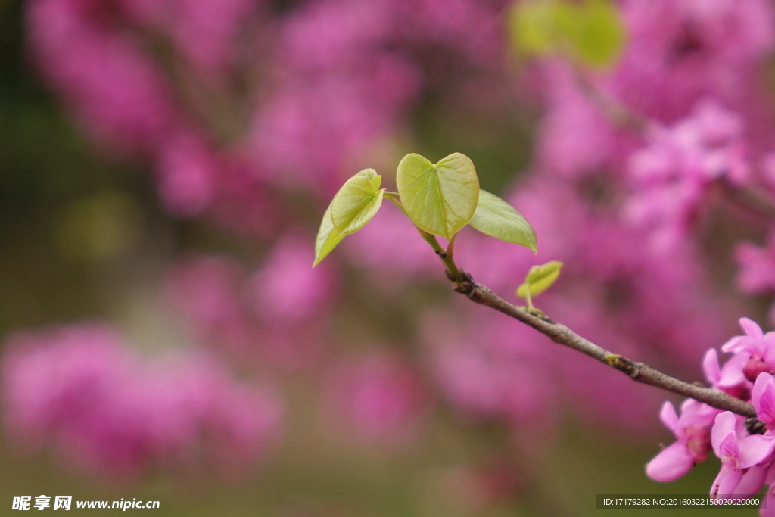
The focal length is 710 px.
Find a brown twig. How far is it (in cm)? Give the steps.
Location: (602, 353)
Edges: (450, 278), (754, 415)
Size in the image = √((754 − 450)² + (415 − 278)²) = 333 px
True size ≈ 7.9 cm
Depth = focal length × true size ÷ size in the image = 710 × 7.9 ÷ 333 = 16.8 cm
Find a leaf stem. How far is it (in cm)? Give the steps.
Location: (444, 256)
Edges: (419, 228), (462, 282)
Size in the image = √((462 − 419)² + (282 − 228)²) = 69 px
True size ≈ 1.6 cm
Depth = focal length × true size ÷ size in the image = 710 × 1.6 ÷ 69 = 16.5 cm
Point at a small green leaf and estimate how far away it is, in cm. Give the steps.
Location: (439, 192)
Edges: (401, 160), (471, 219)
Size in the image = √((471 − 401)² + (219 − 160)²) = 92 px
True size ≈ 2.1 cm
Depth = focal length × true size ÷ size in the image = 710 × 2.1 ÷ 92 = 16.2 cm
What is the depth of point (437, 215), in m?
0.16
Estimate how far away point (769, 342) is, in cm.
17.5
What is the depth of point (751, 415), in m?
0.17
